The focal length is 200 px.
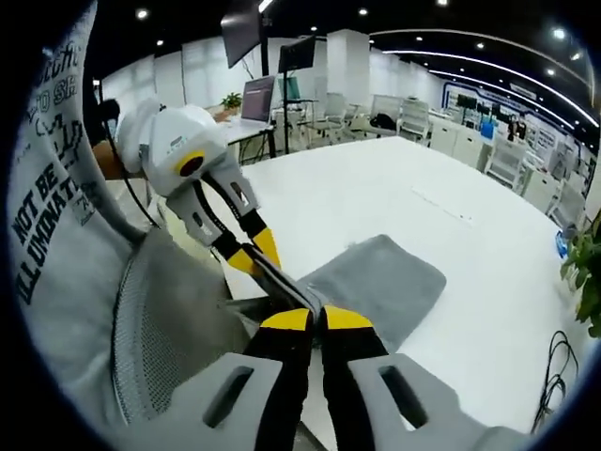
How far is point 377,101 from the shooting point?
100.62 inches

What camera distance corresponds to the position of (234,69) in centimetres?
341.1

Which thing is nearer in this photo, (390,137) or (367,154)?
(367,154)

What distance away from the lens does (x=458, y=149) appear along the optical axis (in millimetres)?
2014

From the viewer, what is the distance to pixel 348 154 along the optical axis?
2.740 feet

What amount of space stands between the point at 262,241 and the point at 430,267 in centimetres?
32.8

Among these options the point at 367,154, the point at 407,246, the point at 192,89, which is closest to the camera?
the point at 407,246

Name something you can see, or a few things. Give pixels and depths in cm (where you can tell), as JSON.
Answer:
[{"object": "table", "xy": [423, 197], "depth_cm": 54.0}, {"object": "towel", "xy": [380, 282], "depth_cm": 32.2}, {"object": "printed sleeve", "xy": [52, 216]}]

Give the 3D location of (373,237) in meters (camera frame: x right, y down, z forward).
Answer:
(0.135, 0.040, 0.416)

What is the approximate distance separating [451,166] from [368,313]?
0.868m

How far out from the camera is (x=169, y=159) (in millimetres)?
104

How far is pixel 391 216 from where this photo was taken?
1.544 ft

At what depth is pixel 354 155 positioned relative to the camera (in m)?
0.825

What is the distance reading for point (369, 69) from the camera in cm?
352.6

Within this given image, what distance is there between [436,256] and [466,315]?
14.7 centimetres

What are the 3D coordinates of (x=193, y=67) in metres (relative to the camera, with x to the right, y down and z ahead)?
(-2.607, -3.379, 2.874)

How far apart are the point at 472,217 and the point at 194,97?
5027mm

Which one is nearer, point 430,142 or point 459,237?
point 459,237
